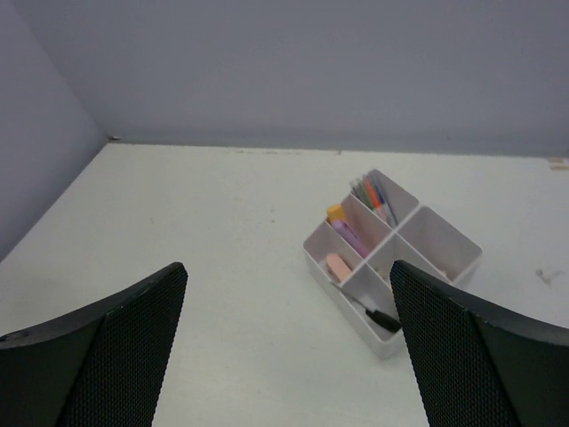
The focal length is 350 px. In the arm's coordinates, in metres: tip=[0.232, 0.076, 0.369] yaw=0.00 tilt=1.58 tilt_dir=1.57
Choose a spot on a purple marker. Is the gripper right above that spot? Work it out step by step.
Purple marker: pixel (351, 238)
Spot straight below the gripper: (355, 422)
Offset right in the picture ≈ 0.025 m
Offset up in the picture ≈ 0.213 m
Picture right, in the arm's axes = (cos(yaw), sin(yaw)) = (cos(0.00), sin(0.00)) = (1.000, 0.000)
Picture up, in the arm's axes = (-sin(yaw), cos(yaw)) = (0.000, 1.000)
Move = offset right · picture right + offset up · picture up = 0.025 · (1.000, 0.000) + 0.213 · (0.000, 1.000) = (0.025, 0.213) m
New position = tip + move = (0.232, 0.076) + (0.025, 0.213) = (0.257, 0.289) m
Distance to move = √(0.025² + 0.213²) = 0.214 m
Lined up (within 0.02 m)? 0.214 ≥ 0.02, so no
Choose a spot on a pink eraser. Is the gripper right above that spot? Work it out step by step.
Pink eraser: pixel (338, 265)
Spot straight below the gripper: (355, 422)
Offset right in the picture ≈ 0.000 m
Offset up in the picture ≈ 0.200 m
Picture right, in the arm's axes = (cos(yaw), sin(yaw)) = (cos(0.00), sin(0.00)) = (1.000, 0.000)
Picture up, in the arm's axes = (-sin(yaw), cos(yaw)) = (0.000, 1.000)
Move = offset right · picture right + offset up · picture up = 0.000 · (1.000, 0.000) + 0.200 · (0.000, 1.000) = (0.000, 0.200) m
New position = tip + move = (0.232, 0.076) + (0.000, 0.200) = (0.232, 0.276) m
Distance to move = √(0.000² + 0.200²) = 0.200 m
Lined up (within 0.02 m)? 0.200 ≥ 0.02, so no
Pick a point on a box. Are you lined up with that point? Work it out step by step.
Box: pixel (453, 267)
Spot straight below the gripper: (355, 422)
Offset right in the picture ≈ 0.150 m
Offset up in the picture ≈ 0.161 m
Picture right, in the arm's axes = (cos(yaw), sin(yaw)) = (cos(0.00), sin(0.00)) = (1.000, 0.000)
Picture up, in the arm's axes = (-sin(yaw), cos(yaw)) = (0.000, 1.000)
Move = offset right · picture right + offset up · picture up = 0.150 · (1.000, 0.000) + 0.161 · (0.000, 1.000) = (0.150, 0.161) m
New position = tip + move = (0.232, 0.076) + (0.150, 0.161) = (0.382, 0.237) m
Distance to move = √(0.150² + 0.161²) = 0.220 m
Lined up (within 0.02 m)? 0.220 ≥ 0.02, so no
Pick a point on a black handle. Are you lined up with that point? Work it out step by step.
Black handle: pixel (382, 318)
Spot straight below the gripper: (355, 422)
Offset right in the picture ≈ 0.050 m
Offset up in the picture ≈ 0.106 m
Picture right, in the arm's axes = (cos(yaw), sin(yaw)) = (cos(0.00), sin(0.00)) = (1.000, 0.000)
Picture up, in the arm's axes = (-sin(yaw), cos(yaw)) = (0.000, 1.000)
Move = offset right · picture right + offset up · picture up = 0.050 · (1.000, 0.000) + 0.106 · (0.000, 1.000) = (0.050, 0.106) m
New position = tip + move = (0.232, 0.076) + (0.050, 0.106) = (0.282, 0.182) m
Distance to move = √(0.050² + 0.106²) = 0.117 m
Lined up (within 0.02 m)? 0.117 ≥ 0.02, so no
